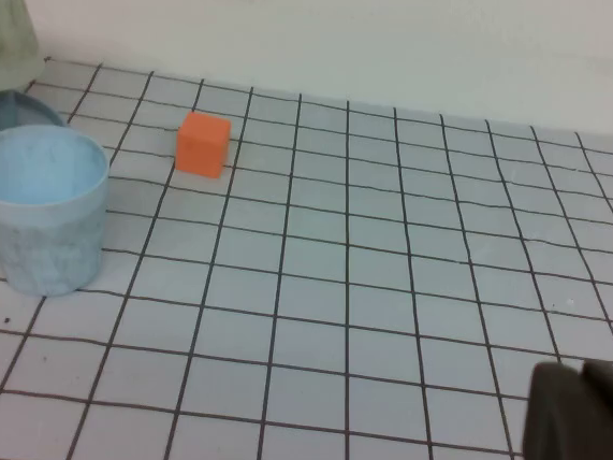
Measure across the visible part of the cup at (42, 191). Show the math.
True size ~ 9.4 cm
Edges: (42, 125), (42, 296)
Apparent size = 296 - 125 = 171 px
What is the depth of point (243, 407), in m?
0.320
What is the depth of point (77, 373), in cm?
32.0
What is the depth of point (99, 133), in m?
0.458
